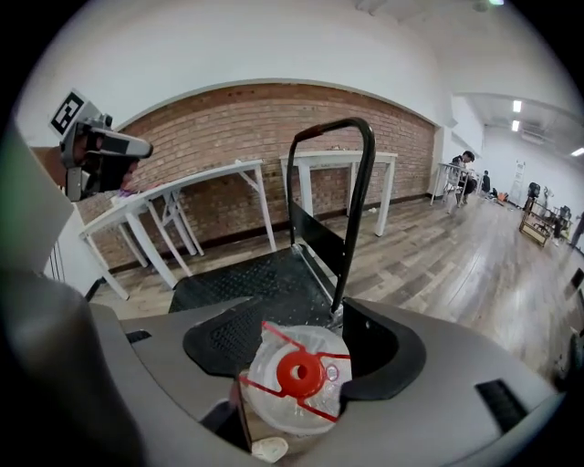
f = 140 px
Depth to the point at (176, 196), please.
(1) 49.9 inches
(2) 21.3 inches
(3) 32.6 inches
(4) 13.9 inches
3
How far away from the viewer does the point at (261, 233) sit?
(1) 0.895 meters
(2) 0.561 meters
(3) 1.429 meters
3
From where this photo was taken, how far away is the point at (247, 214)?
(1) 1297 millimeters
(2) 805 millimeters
1
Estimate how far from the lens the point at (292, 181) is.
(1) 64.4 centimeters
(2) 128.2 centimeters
2
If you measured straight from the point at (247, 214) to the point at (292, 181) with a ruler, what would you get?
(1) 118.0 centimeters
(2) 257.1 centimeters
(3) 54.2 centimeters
3
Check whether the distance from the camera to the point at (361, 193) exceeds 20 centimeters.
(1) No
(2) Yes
2
